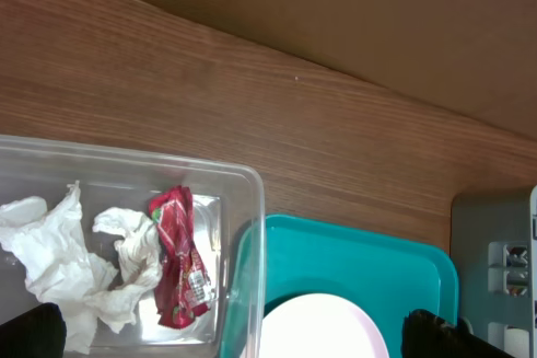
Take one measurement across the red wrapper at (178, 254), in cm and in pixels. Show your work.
Physical size ≈ 13.2 cm
Edge pixels: (172, 189), (186, 325)
Size in pixels = √((186 − 172)² + (325 − 189)²) = 137 px
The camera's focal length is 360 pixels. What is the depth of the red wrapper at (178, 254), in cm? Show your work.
Distance from the camera = focal length × physical size / size in pixels = 360 × 13.2 / 137 = 34.7 cm
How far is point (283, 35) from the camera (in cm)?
43.6
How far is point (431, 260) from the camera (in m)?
0.474
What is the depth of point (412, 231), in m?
0.480
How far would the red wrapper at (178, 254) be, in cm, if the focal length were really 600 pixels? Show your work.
Distance from the camera = focal length × physical size / size in pixels = 600 × 13.2 / 137 = 57.8 cm
